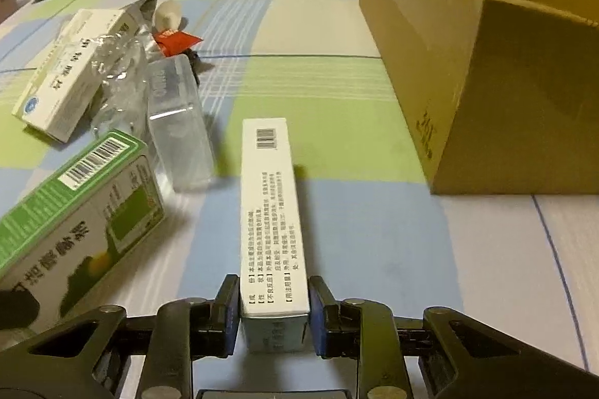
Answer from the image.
Carrying the white box located at <273, 267> to the cardboard carton located at <530, 81> means a horizontal move to the right in the frame.
The side of the image the green box located at <64, 237> must move toward to reach the cardboard carton located at <530, 81> is the right.
In image terms, the vertical direction the green box located at <64, 237> must move to reach the cardboard carton located at <530, 81> is up.
In image terms, the vertical direction the white box located at <273, 267> must move to reach the cardboard carton located at <530, 81> is up.
